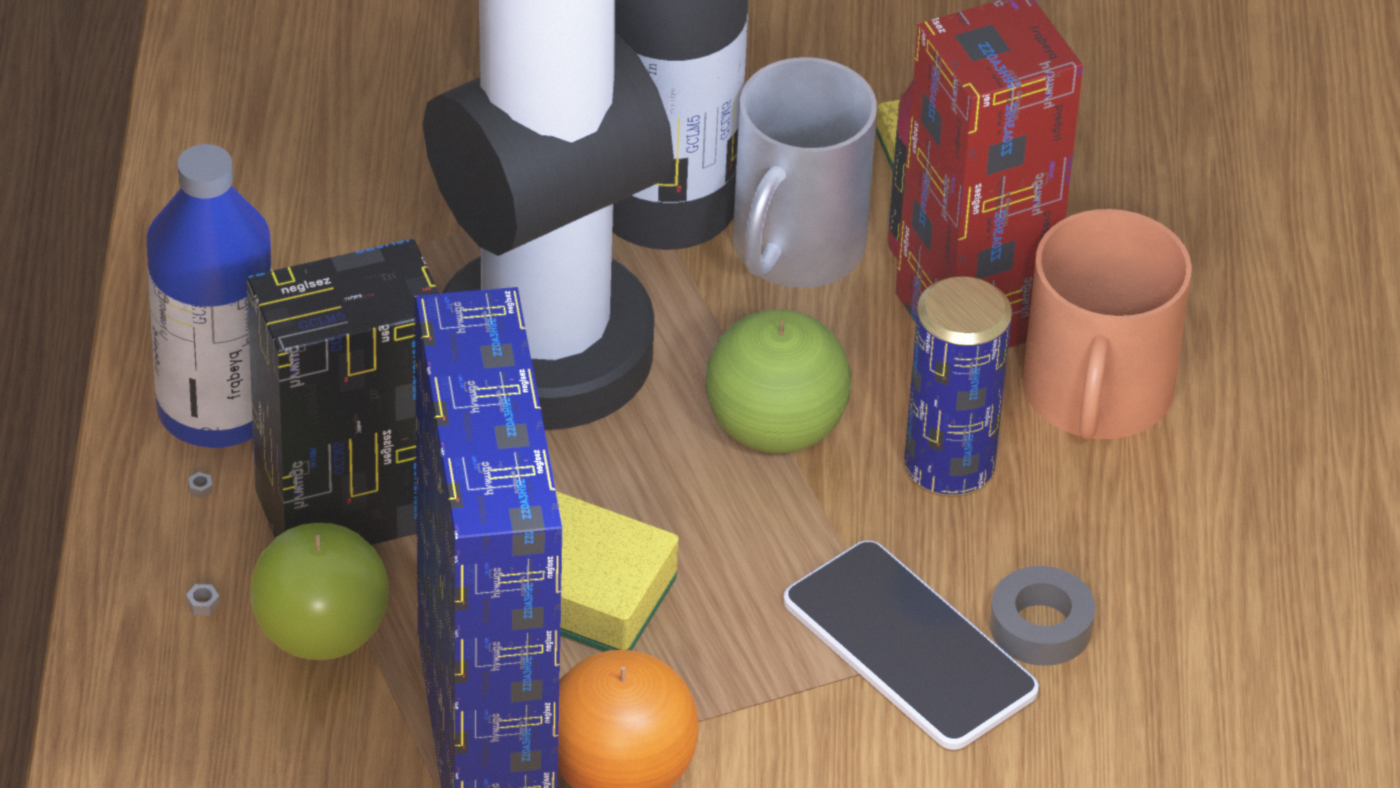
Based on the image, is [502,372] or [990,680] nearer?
[502,372]

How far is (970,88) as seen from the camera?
2.991 m

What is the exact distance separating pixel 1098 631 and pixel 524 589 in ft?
1.431

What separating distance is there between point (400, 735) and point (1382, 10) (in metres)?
0.855

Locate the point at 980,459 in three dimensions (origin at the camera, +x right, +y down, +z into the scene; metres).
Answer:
(0.161, 0.038, 3.054)

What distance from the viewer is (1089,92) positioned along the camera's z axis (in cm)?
331.3

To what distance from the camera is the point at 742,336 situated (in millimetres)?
3055

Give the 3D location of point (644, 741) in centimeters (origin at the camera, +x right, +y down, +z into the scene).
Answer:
(-3.0, 18.6, 285.7)

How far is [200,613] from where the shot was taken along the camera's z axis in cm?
299.2

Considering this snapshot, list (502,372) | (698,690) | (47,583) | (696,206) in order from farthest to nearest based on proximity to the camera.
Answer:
(47,583) > (696,206) > (698,690) > (502,372)

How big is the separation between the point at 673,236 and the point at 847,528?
0.800ft

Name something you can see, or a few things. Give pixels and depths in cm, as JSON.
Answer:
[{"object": "phone", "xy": [911, 644], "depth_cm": 298.4}, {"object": "box", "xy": [987, 151], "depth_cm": 302.3}]

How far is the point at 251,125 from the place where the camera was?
10.722 ft

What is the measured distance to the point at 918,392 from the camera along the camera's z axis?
119.14 inches

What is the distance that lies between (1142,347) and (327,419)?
0.476 m

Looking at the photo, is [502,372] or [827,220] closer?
[502,372]

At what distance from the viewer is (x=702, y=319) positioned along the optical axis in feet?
10.384

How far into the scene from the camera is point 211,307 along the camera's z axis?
9.832 feet
